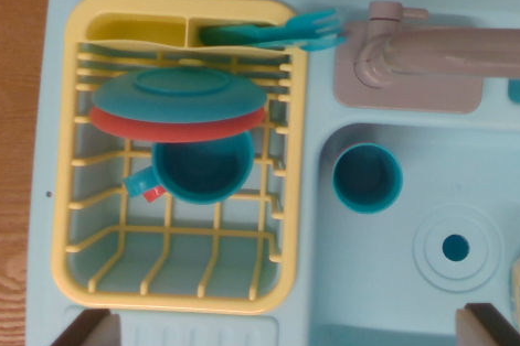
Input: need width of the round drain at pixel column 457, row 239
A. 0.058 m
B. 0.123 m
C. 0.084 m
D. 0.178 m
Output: A
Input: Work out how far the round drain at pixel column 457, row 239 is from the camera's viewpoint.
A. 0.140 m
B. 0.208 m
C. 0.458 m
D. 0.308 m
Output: C
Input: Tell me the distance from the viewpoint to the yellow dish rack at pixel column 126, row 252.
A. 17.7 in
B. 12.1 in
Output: A
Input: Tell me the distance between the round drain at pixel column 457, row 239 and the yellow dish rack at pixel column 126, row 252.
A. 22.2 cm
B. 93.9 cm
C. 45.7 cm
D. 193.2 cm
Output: A
